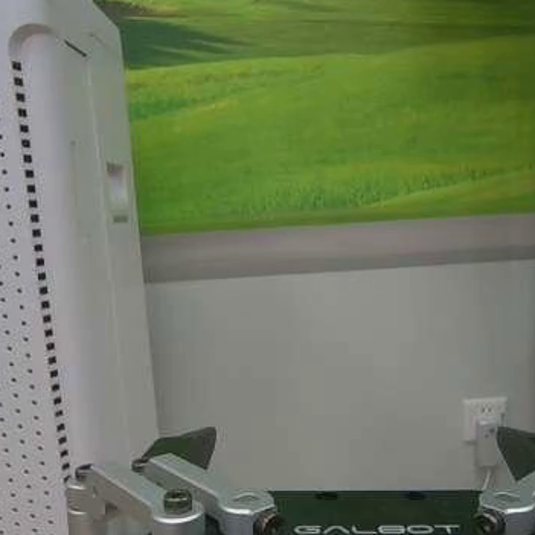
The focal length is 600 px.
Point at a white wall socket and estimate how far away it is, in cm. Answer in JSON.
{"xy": [493, 407], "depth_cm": 114.0}
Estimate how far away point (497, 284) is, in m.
1.109
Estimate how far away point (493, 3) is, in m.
1.027
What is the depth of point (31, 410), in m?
0.600
